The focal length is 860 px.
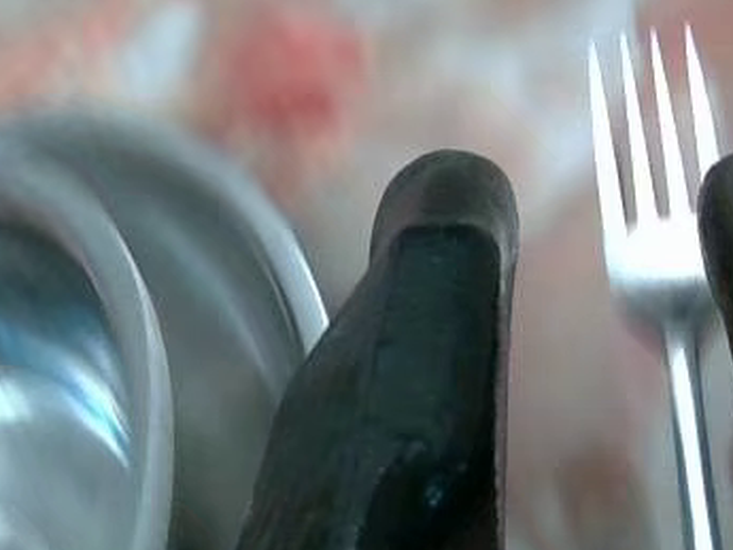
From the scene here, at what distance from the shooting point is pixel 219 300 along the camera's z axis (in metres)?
0.14

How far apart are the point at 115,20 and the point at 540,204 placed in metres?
0.14

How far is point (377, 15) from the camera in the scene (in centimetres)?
20.2

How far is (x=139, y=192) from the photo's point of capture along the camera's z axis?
0.492 feet

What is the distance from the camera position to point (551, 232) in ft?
0.49

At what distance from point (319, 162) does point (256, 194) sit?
0.126 feet

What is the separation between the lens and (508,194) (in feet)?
0.32

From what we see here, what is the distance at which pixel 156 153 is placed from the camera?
0.512 feet

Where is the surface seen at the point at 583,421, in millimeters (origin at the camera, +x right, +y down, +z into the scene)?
(33, 22, 129)

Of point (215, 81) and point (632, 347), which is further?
point (215, 81)

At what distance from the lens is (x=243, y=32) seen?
21.8cm

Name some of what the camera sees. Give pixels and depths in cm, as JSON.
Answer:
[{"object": "silver metal fork", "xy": [670, 325], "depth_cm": 13.1}]

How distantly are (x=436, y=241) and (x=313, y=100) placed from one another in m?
0.12

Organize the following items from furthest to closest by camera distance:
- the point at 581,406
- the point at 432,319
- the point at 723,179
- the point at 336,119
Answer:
the point at 336,119 > the point at 581,406 > the point at 723,179 > the point at 432,319

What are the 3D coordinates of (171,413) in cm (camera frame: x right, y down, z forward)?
(-2.4, 1.7, 11.4)

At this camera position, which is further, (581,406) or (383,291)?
(581,406)

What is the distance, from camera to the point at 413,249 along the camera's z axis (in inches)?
2.94

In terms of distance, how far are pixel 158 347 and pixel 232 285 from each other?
0.02 meters
